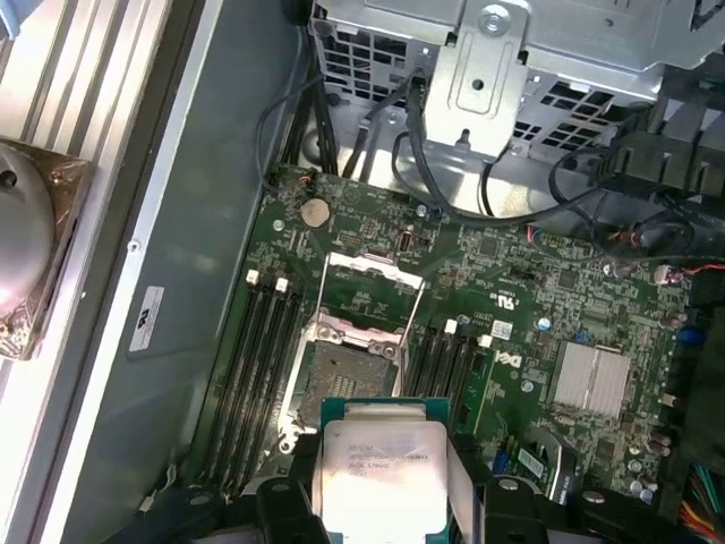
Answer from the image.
* **the spot at <91, 144> range from camera (mm):** 349
* **depth reading for the spot at <566, 152> (mm):** 324
* **the spot at <578, 316> camera distance (mm):** 308
* **the spot at <147, 179> vs the spot at <102, 155> nearer:** spot at <147, 179>
* **depth of the spot at <424, 68> (mm):** 265
* **depth at the spot at <291, 295> (mm):** 305
